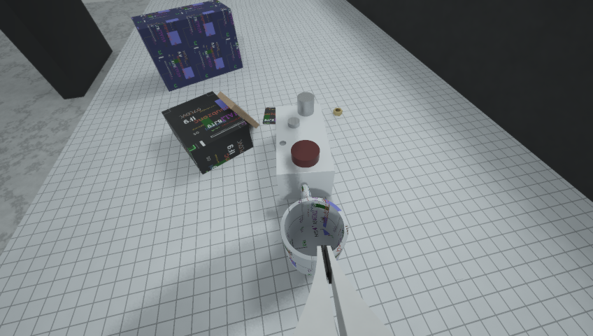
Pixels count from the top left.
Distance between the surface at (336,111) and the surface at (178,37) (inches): 14.4
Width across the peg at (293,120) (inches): 0.7
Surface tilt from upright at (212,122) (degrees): 90
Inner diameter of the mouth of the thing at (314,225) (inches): 2.5
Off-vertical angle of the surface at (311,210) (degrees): 2
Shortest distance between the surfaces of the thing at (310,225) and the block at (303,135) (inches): 0.3
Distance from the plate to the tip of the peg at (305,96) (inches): 1.1
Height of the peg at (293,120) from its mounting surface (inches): 0.3
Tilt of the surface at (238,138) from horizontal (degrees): 90
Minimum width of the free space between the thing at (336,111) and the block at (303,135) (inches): 2.2
